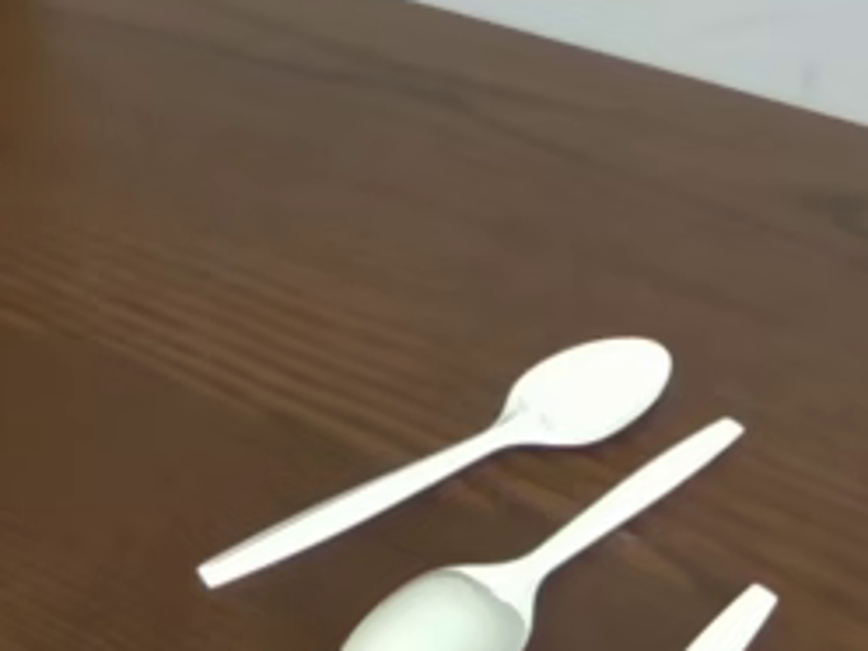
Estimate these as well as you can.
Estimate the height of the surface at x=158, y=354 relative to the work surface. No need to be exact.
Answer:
0 cm
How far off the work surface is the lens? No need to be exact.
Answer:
24 cm
